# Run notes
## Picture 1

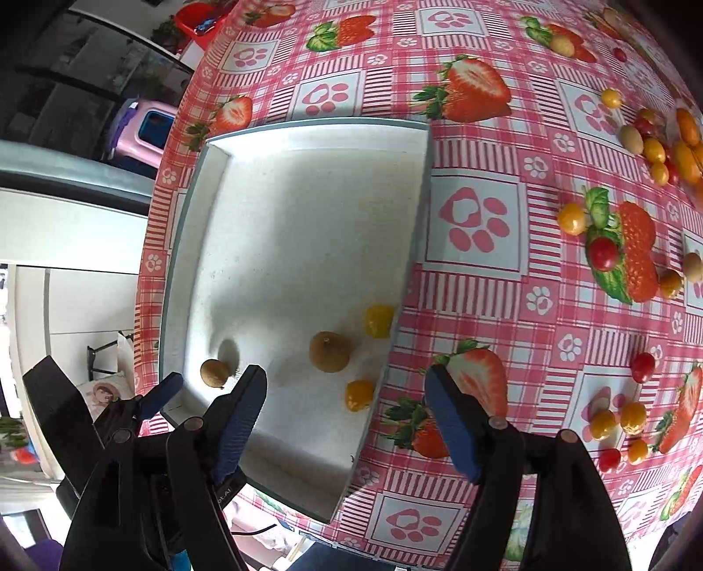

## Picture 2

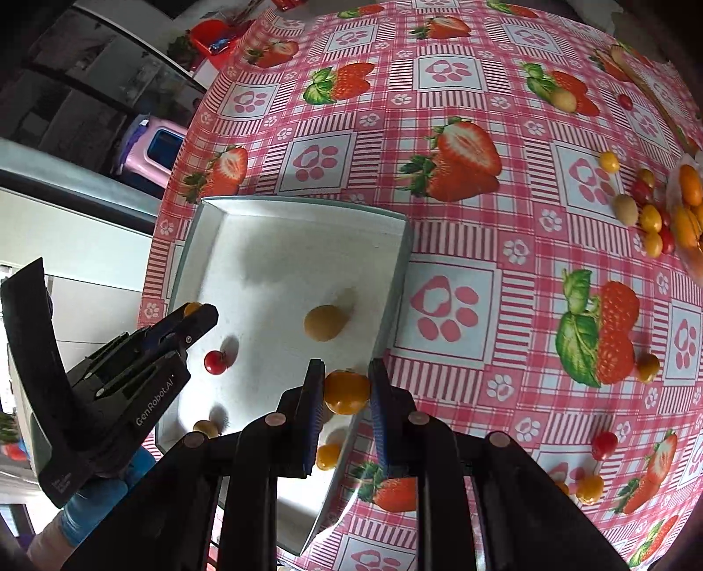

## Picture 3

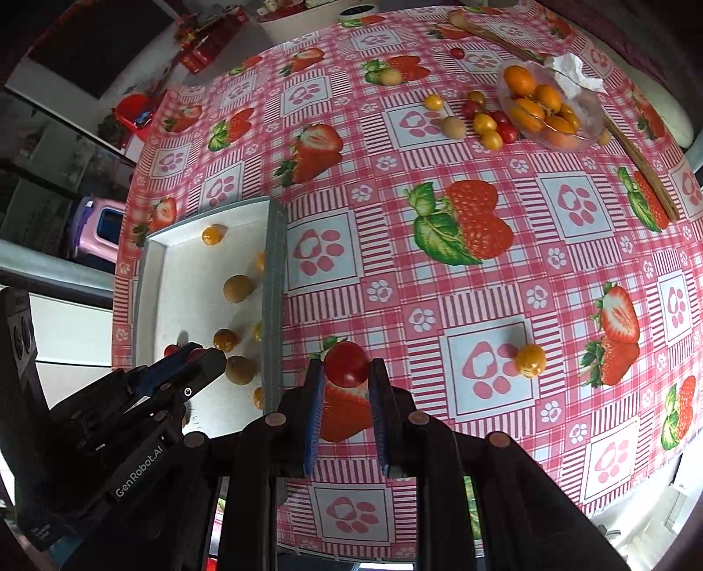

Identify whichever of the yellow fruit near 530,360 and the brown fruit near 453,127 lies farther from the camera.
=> The brown fruit, it's more distant.
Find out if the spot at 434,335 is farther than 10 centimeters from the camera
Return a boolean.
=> True
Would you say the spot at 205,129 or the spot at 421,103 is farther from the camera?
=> The spot at 205,129 is the more distant one.
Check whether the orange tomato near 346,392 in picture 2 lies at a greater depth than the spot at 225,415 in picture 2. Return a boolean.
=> False
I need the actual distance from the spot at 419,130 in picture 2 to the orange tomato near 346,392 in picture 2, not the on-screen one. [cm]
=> They're about 21.5 centimeters apart.
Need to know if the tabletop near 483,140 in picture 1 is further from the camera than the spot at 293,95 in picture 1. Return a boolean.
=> False
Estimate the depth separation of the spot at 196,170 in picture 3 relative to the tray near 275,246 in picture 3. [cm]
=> The spot at 196,170 in picture 3 sits 10.1 centimeters further back.
